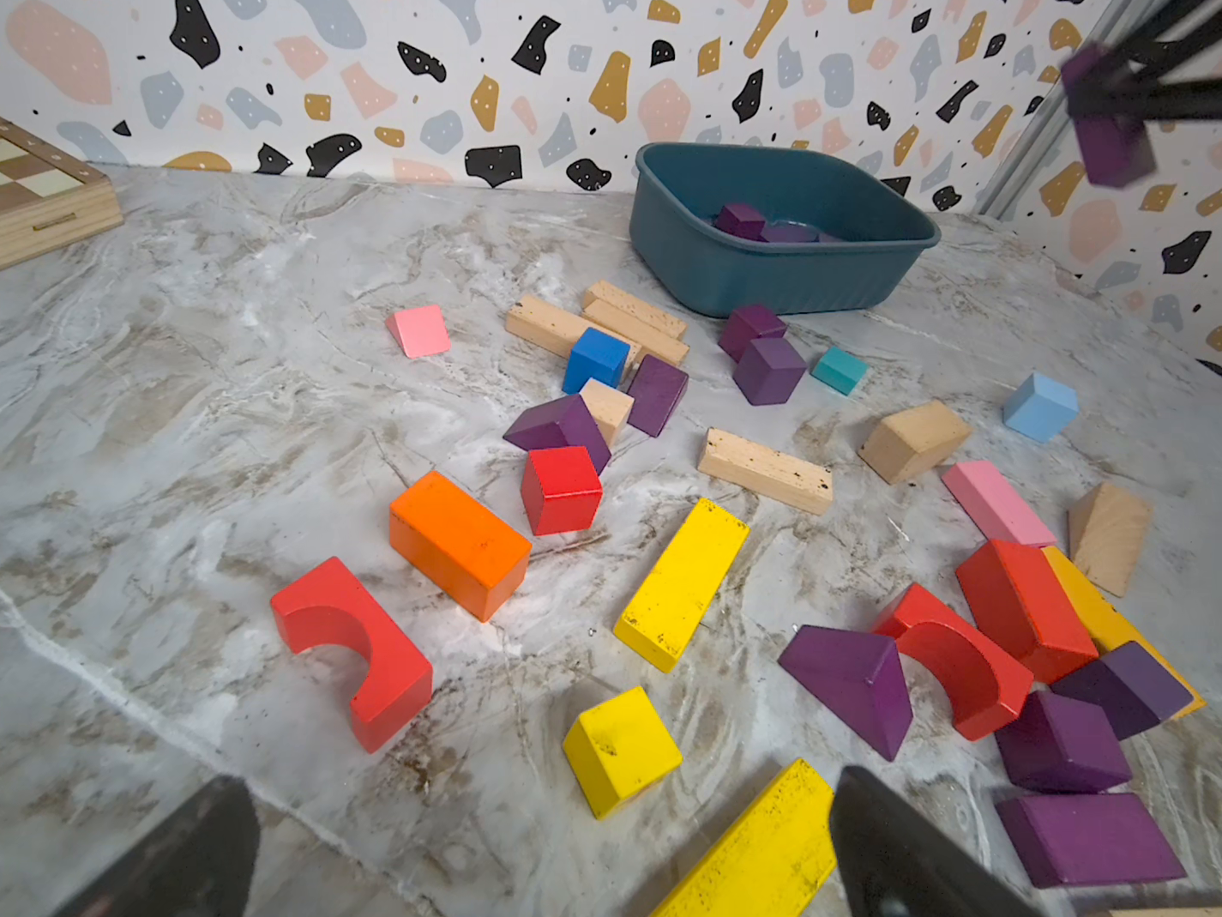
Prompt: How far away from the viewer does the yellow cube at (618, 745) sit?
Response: 19.6 centimeters or so.

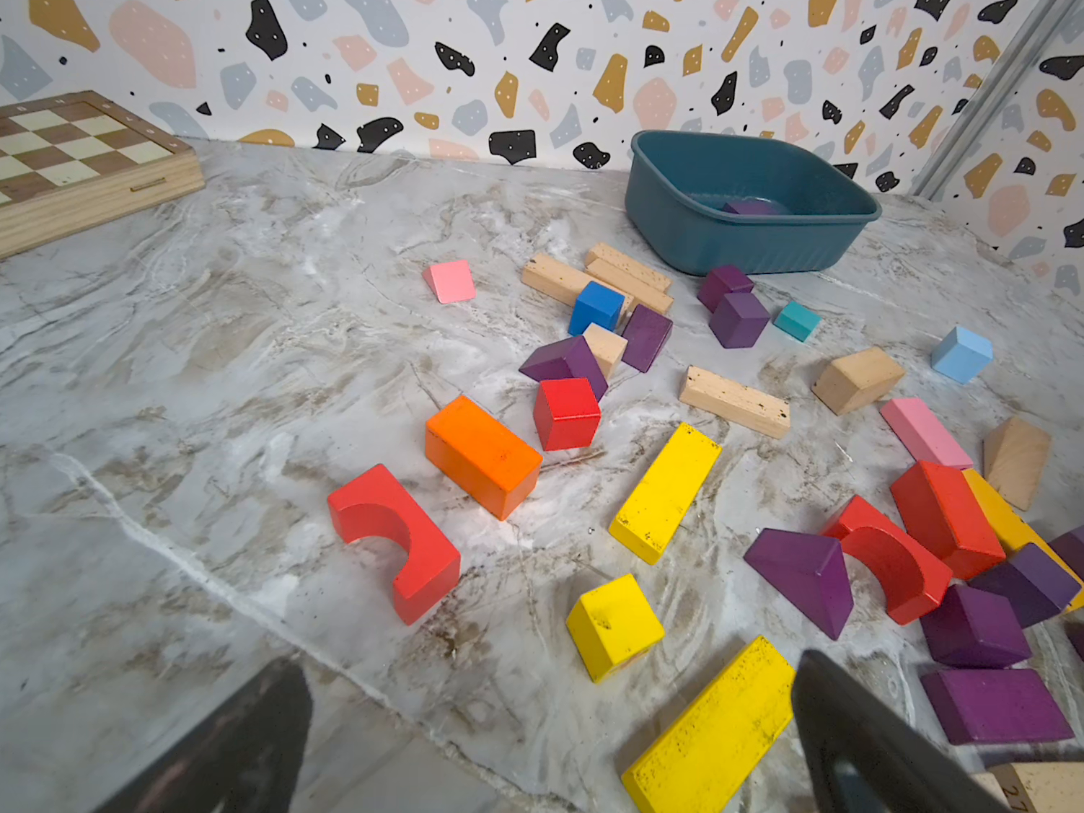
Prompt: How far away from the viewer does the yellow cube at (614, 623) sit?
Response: 19.9 centimeters or so.

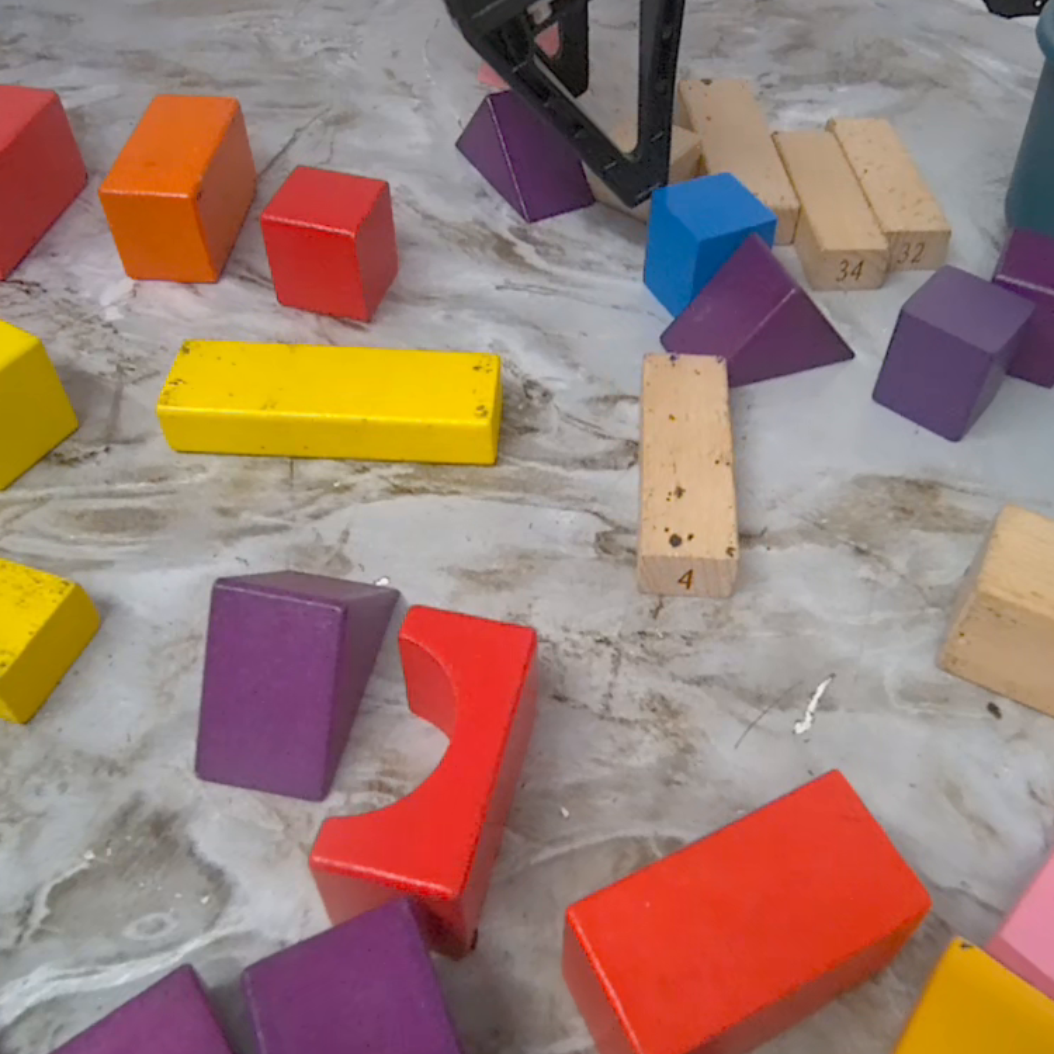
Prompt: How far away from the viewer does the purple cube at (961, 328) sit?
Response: 26.3 centimeters or so.

